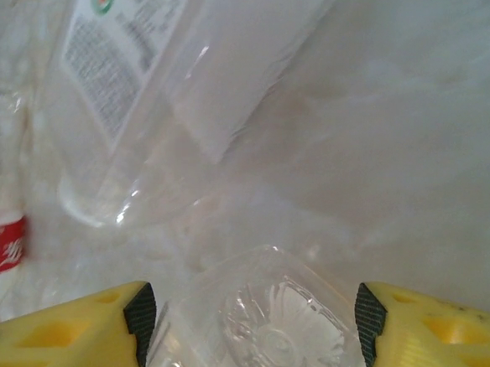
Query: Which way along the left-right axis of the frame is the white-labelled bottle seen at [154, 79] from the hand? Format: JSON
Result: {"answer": "left"}
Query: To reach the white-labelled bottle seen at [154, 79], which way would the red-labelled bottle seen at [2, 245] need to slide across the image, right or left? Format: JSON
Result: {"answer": "right"}
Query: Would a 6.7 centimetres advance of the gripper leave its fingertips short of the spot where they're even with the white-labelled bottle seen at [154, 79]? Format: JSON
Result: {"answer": false}
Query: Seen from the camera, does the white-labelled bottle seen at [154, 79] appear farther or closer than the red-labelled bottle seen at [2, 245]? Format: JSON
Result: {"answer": "closer"}
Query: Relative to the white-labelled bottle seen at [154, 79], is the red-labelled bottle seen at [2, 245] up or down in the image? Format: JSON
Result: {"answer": "down"}
